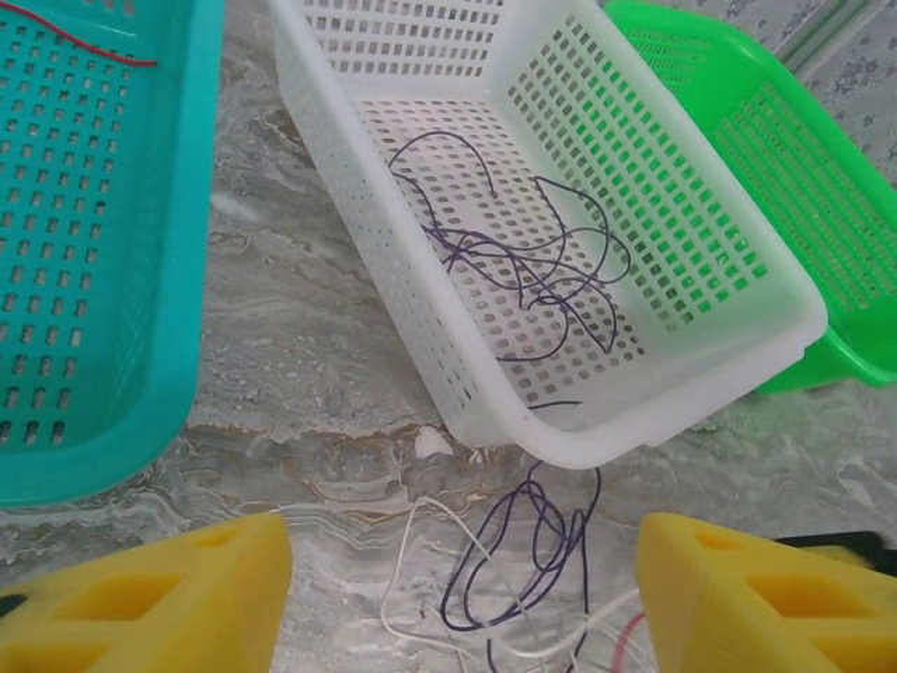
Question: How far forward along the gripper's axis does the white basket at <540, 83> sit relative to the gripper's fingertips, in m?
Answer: ~0.424 m

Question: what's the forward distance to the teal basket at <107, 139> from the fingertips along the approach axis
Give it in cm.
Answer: ~24.9 cm

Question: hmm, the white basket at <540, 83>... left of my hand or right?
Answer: right

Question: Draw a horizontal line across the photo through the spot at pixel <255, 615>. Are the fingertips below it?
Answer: no

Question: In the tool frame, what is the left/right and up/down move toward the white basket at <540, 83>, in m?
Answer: right 0.063 m, then up 0.066 m

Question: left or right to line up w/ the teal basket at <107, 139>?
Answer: left

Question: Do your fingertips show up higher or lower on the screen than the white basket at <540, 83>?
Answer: lower

